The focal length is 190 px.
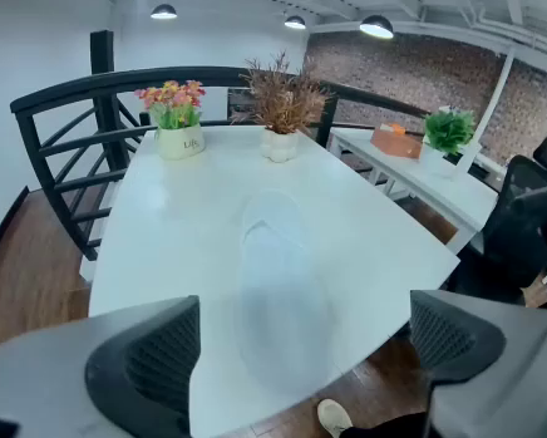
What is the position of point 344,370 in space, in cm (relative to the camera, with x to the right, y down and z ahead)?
(7.2, 17.2, 17.2)

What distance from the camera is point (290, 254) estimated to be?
292mm

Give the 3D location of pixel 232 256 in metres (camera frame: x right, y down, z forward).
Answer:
(-0.061, 0.056, 0.280)

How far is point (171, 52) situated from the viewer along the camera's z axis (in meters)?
3.395

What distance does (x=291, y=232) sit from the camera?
1.067 feet

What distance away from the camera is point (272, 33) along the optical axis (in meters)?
4.005

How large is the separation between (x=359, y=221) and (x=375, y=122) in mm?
4657

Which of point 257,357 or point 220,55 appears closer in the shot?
point 257,357

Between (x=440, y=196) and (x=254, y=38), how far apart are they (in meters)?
6.028

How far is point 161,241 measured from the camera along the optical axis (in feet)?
0.943

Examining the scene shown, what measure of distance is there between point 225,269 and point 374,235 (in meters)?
0.275

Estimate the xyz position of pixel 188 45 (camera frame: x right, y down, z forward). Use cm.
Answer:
(-223.9, -411.9, 345.4)

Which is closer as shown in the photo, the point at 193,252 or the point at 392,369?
the point at 193,252

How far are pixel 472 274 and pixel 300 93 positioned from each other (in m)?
1.106

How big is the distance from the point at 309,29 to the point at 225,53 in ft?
9.197

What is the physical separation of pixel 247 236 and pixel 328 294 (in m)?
0.153

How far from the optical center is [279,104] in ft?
1.278

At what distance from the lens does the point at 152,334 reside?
0.074 metres

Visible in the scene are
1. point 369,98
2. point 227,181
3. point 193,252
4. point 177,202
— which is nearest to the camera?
point 193,252

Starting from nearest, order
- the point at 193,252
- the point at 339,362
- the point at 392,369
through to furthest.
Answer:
the point at 339,362 < the point at 193,252 < the point at 392,369

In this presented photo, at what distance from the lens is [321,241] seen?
0.315 meters

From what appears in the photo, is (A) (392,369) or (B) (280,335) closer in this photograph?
(B) (280,335)

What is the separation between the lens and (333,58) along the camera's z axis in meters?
4.198
